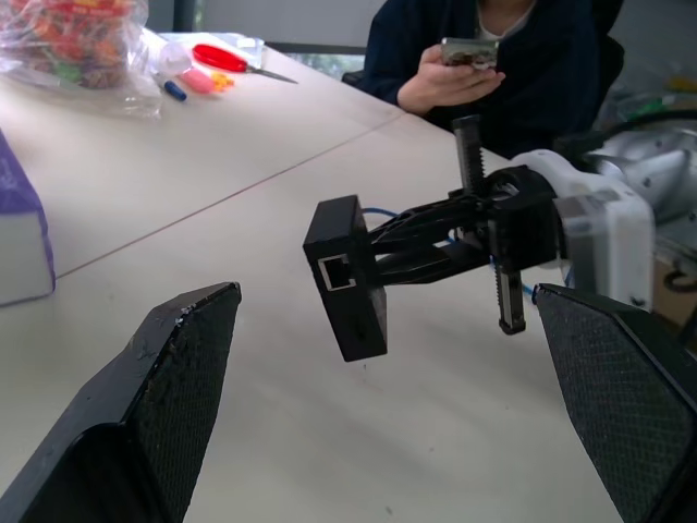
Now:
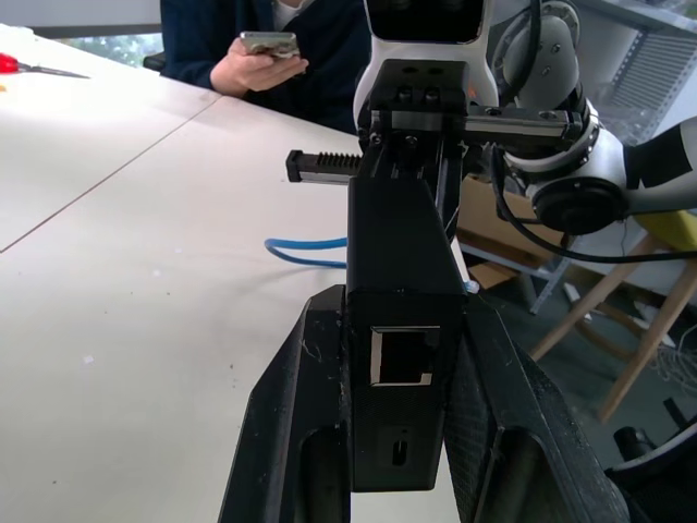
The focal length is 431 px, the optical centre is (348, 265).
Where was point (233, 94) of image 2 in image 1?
[417, 112]
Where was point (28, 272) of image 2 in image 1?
[213, 231]
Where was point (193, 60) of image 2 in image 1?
[387, 76]
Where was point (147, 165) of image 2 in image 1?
[328, 162]
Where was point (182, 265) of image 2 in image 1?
hidden
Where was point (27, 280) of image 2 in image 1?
[211, 237]
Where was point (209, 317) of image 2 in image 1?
hidden
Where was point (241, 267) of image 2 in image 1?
hidden
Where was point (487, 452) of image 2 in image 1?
on the gripper
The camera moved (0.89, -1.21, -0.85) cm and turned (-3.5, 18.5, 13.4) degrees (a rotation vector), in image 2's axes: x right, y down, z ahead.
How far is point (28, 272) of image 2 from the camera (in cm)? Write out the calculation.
In image 1: (213, 231)
Lens distortion: small
Corrected for the turn = (213, 231) rotated by (3.5, -18.5, -13.4) degrees = (27, 252)
Disparity in y = 252 - 272 = -20 px
Pixels from centre = 252 - 265 = -13 px
Depth = (focal length · move down - pixels from centre · move ahead) / disparity = (431 · (-1.21) - (-13) · (-0.85)) / (-20) = (-521.51 - 11.05) / (-20) = -532.56 / (-20) = 26.6 cm
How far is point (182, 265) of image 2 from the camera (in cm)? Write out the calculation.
In image 1: hidden, so can't triangulate
Estimated depth ≈ 32.2 cm
